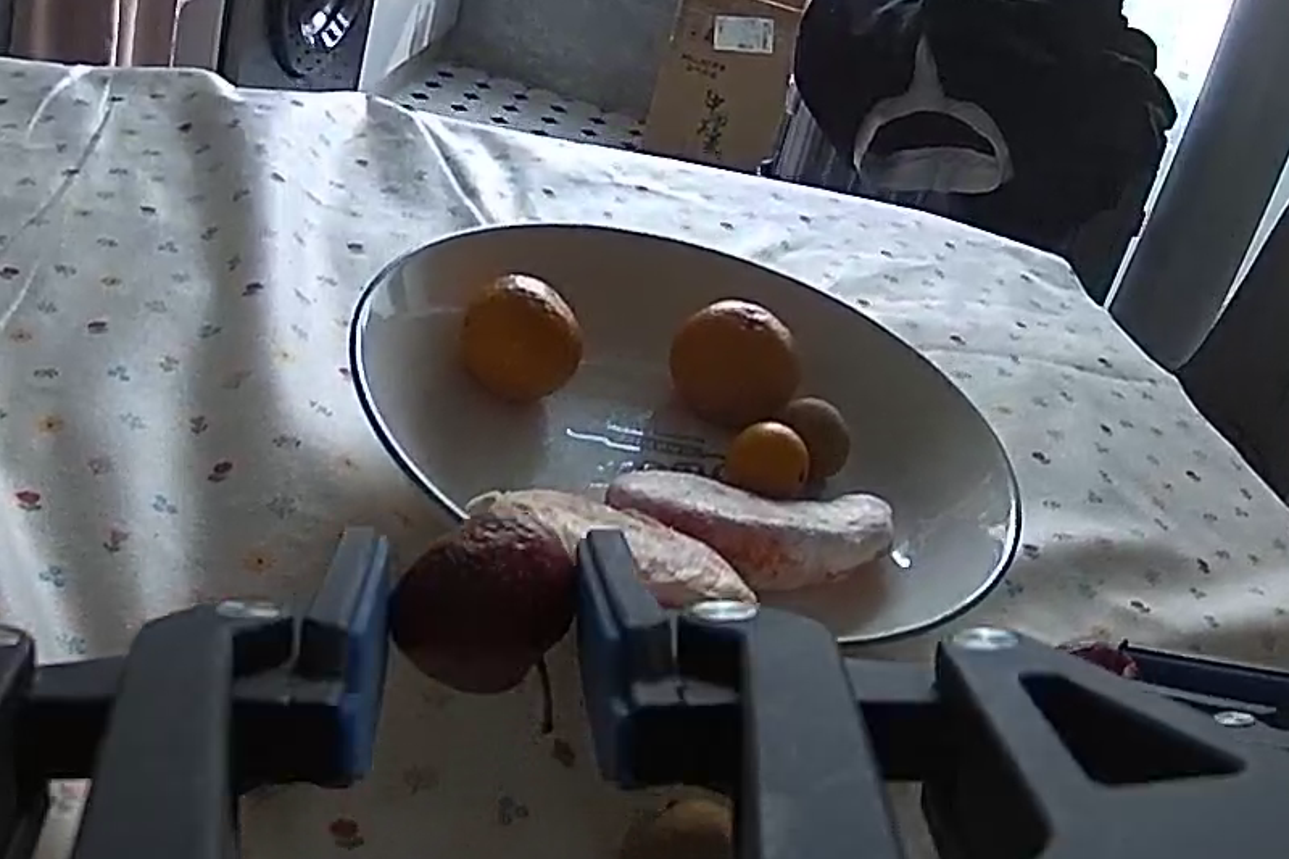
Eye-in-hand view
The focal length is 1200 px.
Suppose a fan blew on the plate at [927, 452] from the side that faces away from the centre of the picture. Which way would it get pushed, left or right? left
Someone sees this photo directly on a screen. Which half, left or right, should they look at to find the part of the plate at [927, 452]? right
